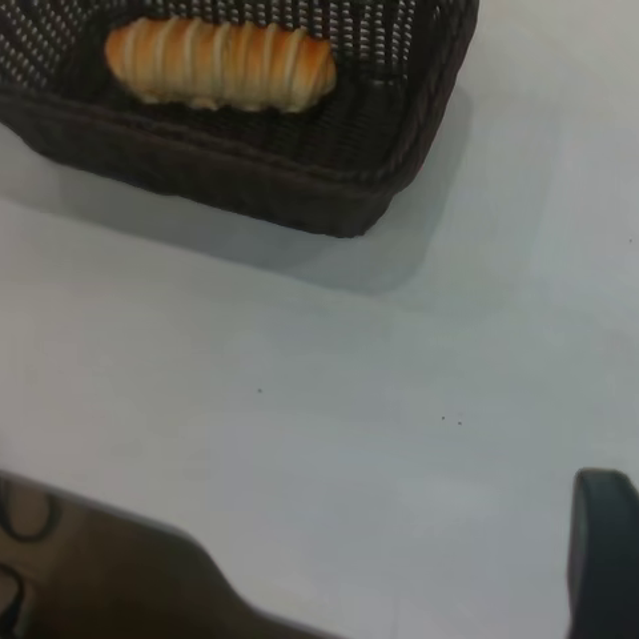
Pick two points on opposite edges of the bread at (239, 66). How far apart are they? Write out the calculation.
Physical span ≈ 13.9 cm
Edge pixels: (107, 57), (336, 73)
Span in pixels = √((336 - 107)² + (73 - 57)²) = 230 px
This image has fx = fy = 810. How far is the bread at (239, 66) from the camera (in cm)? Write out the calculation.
Depth = focal length · physical span / span in pixels = 810 · 13.9 / 230 = 49.0 cm
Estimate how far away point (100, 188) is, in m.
0.532
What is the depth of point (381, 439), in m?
0.453
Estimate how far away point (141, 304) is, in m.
0.490
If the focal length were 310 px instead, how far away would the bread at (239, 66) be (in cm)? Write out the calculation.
Depth = focal length · physical span / span in pixels = 310 · 13.9 / 230 = 18.7 cm
